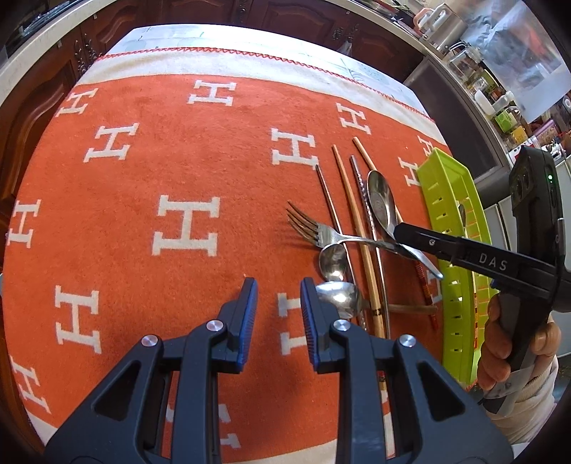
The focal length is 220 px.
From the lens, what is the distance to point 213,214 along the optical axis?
15.4 cm

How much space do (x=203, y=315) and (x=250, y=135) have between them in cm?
15.4

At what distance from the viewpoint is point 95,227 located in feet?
0.395

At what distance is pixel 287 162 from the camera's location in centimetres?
18.9

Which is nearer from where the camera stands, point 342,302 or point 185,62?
point 342,302

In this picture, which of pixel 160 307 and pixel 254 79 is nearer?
pixel 160 307

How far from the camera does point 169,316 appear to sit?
0.397 ft

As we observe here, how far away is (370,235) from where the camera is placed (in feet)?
0.608

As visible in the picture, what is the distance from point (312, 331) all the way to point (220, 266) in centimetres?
8.5

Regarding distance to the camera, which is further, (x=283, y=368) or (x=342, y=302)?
(x=342, y=302)

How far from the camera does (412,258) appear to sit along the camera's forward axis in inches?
7.23

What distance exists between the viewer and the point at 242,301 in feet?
0.321

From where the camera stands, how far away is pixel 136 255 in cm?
12.6

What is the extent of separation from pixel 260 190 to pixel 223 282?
7.6cm

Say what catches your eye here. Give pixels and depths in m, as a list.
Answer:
- green tray (449,199): 0.199 m
- fork (314,228): 0.168 m
- small spoon bowl (340,294): 0.154 m
- steel soup spoon (380,203): 0.194 m

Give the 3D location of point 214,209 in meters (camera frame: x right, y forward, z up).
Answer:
(-0.047, 0.155, 0.011)

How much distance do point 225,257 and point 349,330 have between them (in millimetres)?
98

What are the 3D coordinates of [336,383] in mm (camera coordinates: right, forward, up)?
(45, 135, -124)
